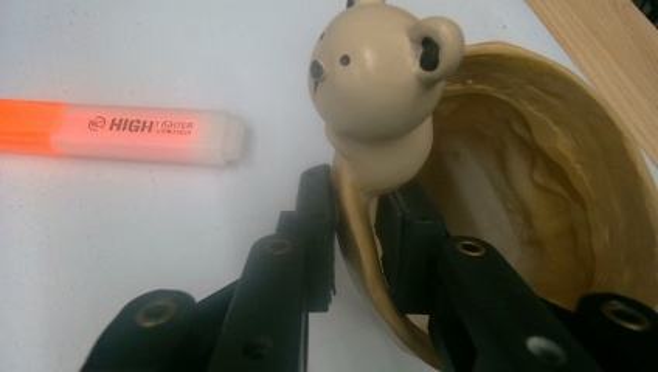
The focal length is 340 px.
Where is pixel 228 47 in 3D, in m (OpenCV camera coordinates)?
(-0.055, -0.076, 0.185)

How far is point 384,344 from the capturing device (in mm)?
135

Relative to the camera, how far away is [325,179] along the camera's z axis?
4.00 inches

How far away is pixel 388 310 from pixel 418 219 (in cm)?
2.4

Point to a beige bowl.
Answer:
(529,177)

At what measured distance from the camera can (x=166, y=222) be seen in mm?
148

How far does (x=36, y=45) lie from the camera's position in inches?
7.02

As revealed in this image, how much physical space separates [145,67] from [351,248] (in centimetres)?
15.7

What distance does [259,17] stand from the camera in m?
0.19

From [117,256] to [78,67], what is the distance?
106 mm

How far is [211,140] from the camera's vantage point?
150 millimetres

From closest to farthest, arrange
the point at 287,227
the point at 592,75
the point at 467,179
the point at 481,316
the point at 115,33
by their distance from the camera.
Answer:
the point at 481,316, the point at 287,227, the point at 467,179, the point at 115,33, the point at 592,75

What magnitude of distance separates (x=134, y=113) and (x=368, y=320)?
0.450ft

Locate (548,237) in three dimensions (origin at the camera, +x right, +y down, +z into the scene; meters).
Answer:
(0.079, 0.019, 0.120)

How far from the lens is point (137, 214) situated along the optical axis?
14.9cm

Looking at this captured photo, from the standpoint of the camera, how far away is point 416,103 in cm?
6.6

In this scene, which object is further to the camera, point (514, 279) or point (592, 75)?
point (592, 75)

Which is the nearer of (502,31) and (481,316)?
(481,316)
